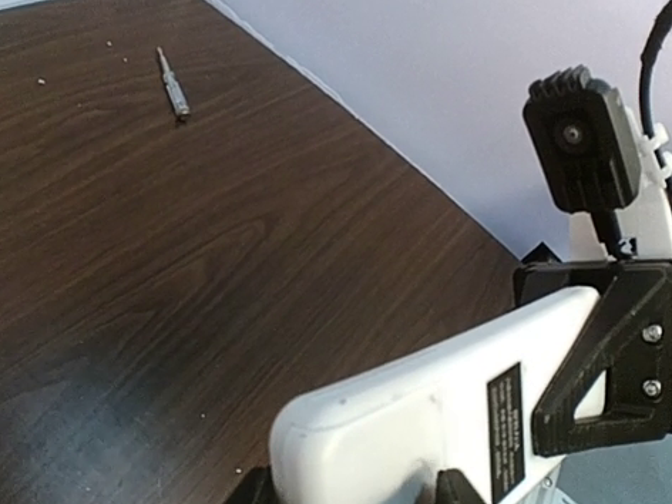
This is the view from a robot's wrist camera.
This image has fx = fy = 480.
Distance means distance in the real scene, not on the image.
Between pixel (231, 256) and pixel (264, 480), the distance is 30.9 cm.
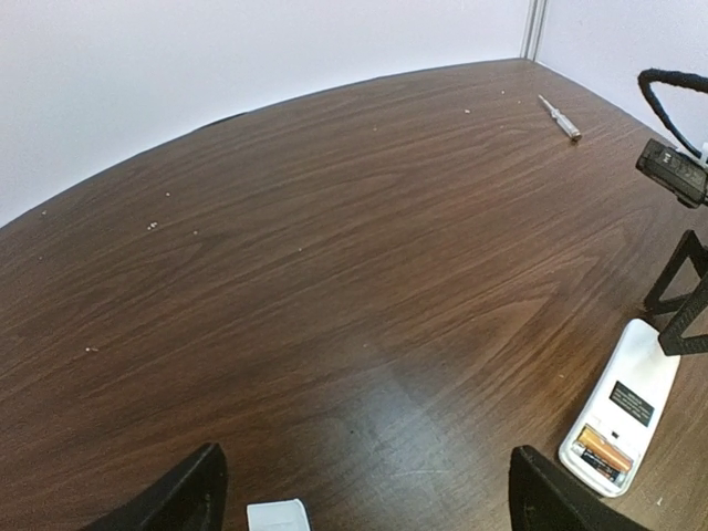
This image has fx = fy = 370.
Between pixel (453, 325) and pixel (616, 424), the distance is 13.4 cm.
